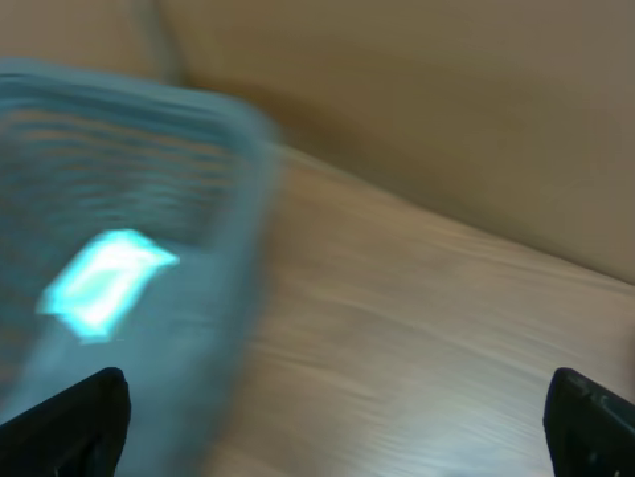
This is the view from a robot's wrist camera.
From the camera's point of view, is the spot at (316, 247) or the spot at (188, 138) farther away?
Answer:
The spot at (316, 247).
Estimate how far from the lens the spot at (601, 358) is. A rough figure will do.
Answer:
503 mm.
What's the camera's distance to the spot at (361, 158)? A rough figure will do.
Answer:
618 mm.
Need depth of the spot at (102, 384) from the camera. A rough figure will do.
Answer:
87 mm.
